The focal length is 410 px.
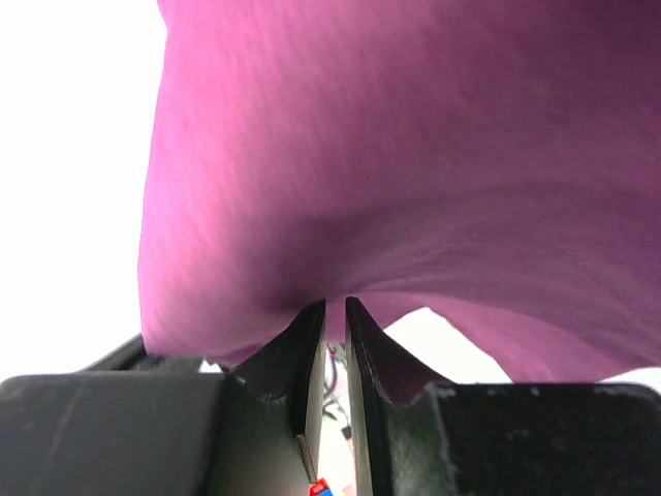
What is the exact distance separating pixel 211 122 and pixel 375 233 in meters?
0.047

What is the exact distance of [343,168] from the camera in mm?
87

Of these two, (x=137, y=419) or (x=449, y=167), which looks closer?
(x=137, y=419)

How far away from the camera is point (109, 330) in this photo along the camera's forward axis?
734mm

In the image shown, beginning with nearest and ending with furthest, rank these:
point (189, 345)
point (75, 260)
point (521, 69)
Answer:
point (521, 69)
point (189, 345)
point (75, 260)

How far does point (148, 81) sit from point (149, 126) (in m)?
0.062

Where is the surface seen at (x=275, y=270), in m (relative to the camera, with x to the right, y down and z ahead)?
(-0.018, 0.004, 0.113)

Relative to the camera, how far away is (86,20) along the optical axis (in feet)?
1.509

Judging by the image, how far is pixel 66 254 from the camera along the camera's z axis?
611mm

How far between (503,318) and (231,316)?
108 mm

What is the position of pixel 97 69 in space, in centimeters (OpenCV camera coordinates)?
(-29.7, -22.7, 49.4)

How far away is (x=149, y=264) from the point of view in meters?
0.120

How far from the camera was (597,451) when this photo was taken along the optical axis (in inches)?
1.18

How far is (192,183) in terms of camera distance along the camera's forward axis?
10.2 cm

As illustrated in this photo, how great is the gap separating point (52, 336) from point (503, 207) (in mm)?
790

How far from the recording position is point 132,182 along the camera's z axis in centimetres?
59.8

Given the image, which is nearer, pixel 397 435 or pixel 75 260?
pixel 397 435

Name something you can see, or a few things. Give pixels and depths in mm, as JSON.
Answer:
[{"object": "cloth", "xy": [413, 155], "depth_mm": 85}]
